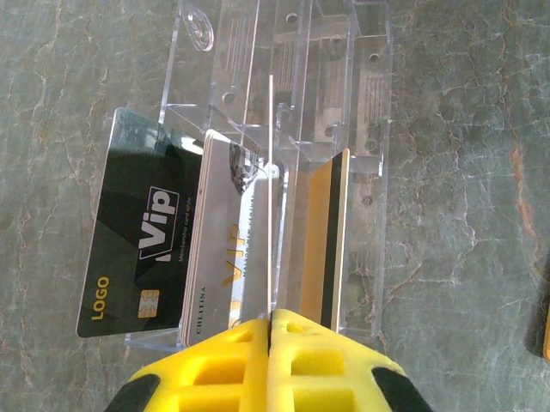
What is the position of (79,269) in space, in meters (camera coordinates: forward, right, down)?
(0.255, -0.145, 0.047)

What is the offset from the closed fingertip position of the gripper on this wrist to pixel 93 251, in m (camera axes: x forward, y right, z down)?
(0.025, -0.064, -0.019)

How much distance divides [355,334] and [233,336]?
146 millimetres

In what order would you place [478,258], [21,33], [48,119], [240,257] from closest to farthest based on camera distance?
[240,257]
[478,258]
[48,119]
[21,33]

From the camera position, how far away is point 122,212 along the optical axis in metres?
0.13

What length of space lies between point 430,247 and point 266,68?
0.17 meters

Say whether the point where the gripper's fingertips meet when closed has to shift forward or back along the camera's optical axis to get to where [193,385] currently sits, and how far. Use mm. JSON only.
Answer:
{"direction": "back", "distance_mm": 34}

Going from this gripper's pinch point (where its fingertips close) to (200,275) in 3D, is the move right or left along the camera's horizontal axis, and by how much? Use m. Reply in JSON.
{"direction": "left", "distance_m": 0.028}

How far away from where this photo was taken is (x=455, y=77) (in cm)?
21.5

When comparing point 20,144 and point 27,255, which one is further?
point 20,144

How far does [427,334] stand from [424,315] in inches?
0.41

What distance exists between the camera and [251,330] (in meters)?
0.08

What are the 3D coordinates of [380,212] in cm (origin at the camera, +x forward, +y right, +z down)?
(21.1, 6.9, 0.4)

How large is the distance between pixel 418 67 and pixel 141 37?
22.0cm

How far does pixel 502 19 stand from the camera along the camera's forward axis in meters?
0.21

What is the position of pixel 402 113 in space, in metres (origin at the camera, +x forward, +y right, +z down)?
(0.219, 0.086, -0.061)

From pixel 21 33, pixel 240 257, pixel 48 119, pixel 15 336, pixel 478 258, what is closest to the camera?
pixel 240 257

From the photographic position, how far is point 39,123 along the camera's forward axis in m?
0.29

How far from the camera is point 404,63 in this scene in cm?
22.5

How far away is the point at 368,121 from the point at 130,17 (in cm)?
22.3

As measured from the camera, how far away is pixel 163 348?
217 millimetres

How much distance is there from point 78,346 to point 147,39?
24.6 cm

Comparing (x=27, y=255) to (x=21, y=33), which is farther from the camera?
(x=21, y=33)

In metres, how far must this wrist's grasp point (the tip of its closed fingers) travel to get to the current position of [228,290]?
0.05

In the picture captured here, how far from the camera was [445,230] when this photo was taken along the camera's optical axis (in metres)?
0.20

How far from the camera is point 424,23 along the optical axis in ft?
0.74
